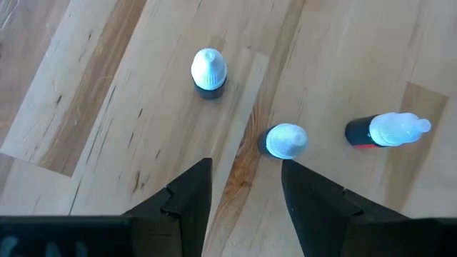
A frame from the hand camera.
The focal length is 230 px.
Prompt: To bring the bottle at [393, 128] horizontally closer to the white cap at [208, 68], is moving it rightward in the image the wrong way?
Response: Yes.

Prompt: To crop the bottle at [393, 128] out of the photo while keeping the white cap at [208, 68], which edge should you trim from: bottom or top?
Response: Bottom.

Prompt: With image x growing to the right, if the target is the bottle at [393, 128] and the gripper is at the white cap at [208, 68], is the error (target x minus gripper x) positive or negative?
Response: Positive.

